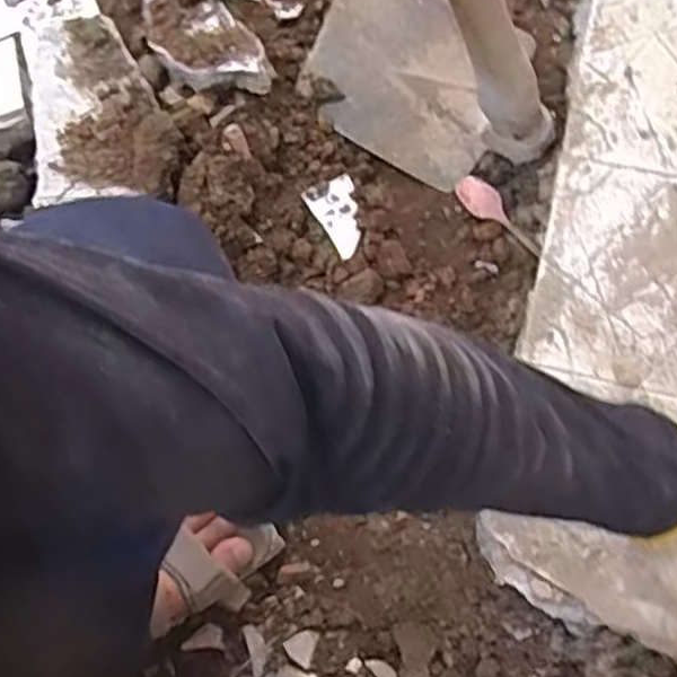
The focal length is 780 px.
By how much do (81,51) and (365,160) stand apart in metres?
0.302

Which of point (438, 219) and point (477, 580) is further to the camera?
point (438, 219)

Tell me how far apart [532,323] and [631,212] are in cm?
13.6

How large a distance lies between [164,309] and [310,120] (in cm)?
60.5

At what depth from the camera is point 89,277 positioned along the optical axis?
23.8 centimetres

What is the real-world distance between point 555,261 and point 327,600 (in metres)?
0.376

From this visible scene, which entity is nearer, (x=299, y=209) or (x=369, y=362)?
(x=369, y=362)

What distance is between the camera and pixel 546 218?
729 millimetres

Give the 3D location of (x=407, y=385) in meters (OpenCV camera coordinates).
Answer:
(0.025, 0.018, 0.291)

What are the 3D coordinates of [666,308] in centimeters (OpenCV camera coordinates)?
(28.1, -2.5, 69.4)

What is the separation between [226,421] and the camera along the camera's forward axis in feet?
0.822

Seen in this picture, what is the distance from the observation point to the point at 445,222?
0.798 metres

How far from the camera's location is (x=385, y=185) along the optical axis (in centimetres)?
82.9

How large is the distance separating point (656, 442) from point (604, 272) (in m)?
0.340

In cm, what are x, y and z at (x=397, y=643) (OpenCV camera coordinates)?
(5.4, 28.2, 71.1)

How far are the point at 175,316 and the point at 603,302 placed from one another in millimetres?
531

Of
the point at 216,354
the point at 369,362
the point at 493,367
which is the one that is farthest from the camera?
the point at 493,367

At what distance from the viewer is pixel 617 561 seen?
642 millimetres

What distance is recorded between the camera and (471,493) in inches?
13.74

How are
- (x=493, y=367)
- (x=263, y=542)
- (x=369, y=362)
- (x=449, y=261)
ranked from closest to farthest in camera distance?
(x=369, y=362) → (x=493, y=367) → (x=263, y=542) → (x=449, y=261)

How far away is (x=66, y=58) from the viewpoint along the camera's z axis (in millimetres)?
742

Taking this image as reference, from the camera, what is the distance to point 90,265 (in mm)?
244

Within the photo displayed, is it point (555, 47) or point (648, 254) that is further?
point (555, 47)
